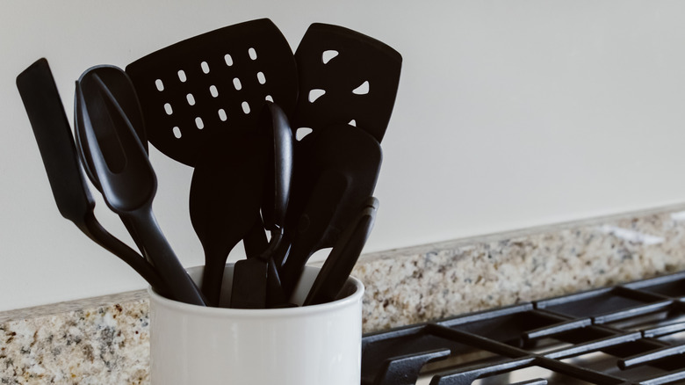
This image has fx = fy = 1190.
Operator: Where along the depth axis is the black ladle at (126, 177), counting from the camera?
Robot: Roughly 34.1 inches.
